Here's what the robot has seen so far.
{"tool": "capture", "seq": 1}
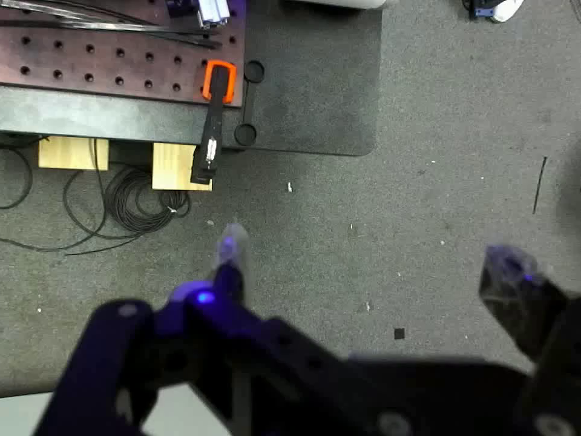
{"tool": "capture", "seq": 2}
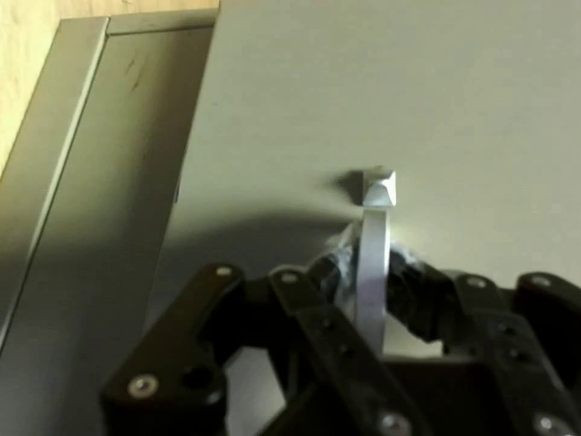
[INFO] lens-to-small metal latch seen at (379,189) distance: 0.2 m
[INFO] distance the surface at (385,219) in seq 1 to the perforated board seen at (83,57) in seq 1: 1.0 m
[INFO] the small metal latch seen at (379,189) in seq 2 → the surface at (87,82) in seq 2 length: 0.2 m
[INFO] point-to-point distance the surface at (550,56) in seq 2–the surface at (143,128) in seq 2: 0.2 m
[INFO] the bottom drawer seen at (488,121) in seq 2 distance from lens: 0.2 m
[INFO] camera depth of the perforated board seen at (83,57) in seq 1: 0.4 m
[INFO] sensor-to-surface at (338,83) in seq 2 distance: 0.2 m
